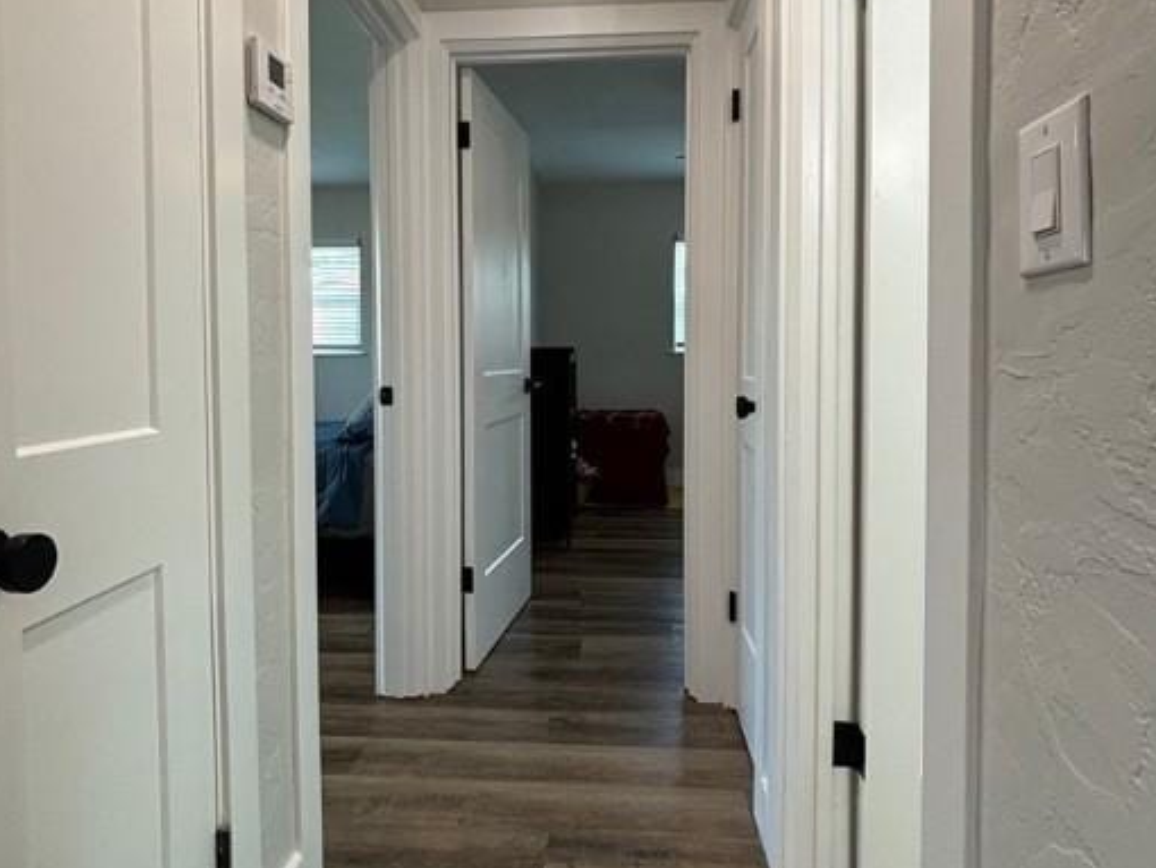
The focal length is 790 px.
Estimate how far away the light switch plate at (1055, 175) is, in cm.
58.4
